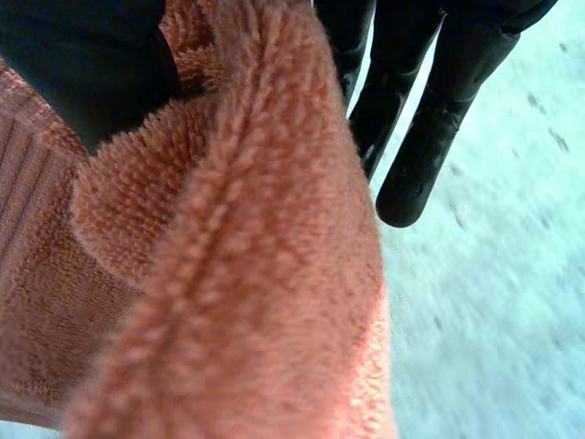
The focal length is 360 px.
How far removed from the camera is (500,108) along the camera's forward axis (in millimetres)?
556

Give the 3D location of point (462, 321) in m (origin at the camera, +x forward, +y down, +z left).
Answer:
(0.452, 0.132, -0.218)

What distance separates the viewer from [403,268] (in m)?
0.472

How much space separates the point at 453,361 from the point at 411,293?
0.093 m

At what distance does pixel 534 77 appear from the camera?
1.895 ft

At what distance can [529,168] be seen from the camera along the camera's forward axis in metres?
0.523

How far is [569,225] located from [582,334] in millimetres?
145

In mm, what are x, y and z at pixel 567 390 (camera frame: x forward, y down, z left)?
(427, 208, -333)

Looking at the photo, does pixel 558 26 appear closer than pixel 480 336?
No

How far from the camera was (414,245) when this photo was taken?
19.00 inches

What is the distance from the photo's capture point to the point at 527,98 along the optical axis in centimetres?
56.4

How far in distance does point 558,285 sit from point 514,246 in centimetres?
7.2

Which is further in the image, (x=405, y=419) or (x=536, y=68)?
(x=536, y=68)

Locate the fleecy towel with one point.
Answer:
(239, 265)

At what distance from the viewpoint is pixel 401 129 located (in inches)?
21.29

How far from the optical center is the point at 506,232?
49.1 cm

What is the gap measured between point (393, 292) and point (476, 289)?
0.110 m
